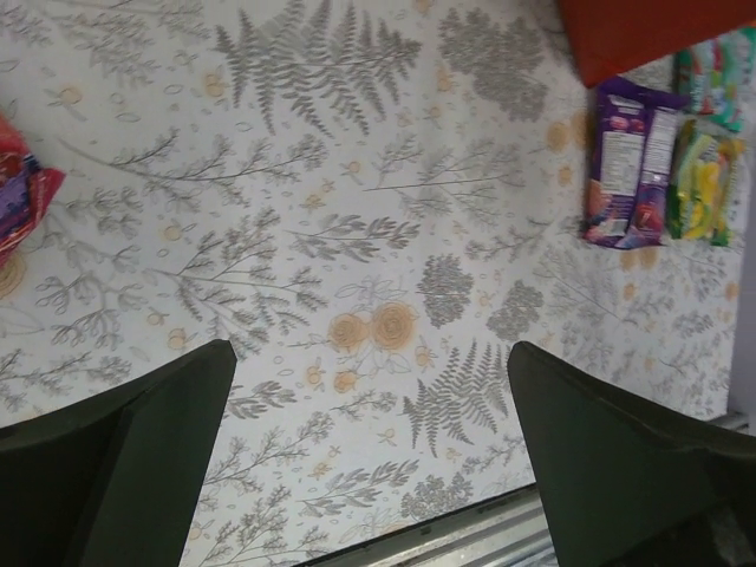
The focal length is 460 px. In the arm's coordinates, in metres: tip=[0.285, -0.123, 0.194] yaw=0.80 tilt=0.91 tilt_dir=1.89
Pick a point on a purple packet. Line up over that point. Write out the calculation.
Purple packet: at (631, 164)
Going straight down, the gripper lands at: (232, 294)
Offset right in the image ≈ 0.389 m
Offset up in the image ≈ 0.115 m
Image right, in the arm's axes = (cos(yaw), sin(yaw)) = (cos(0.80), sin(0.80)) = (0.697, 0.717)
Image up, in the arm's axes = (-sin(yaw), cos(yaw)) = (-0.717, 0.697)
Move = offset right · image right + offset up · image up = 0.389 · (0.697, 0.717) + 0.115 · (-0.717, 0.697) = (0.189, 0.359) m
New position = tip + move = (0.285, -0.123) + (0.189, 0.359) = (0.474, 0.236) m
Length of the move = √(0.189² + 0.359²) = 0.406 m
Lined up before the move (within 0.02 m)? 0.406 ≥ 0.02, so no
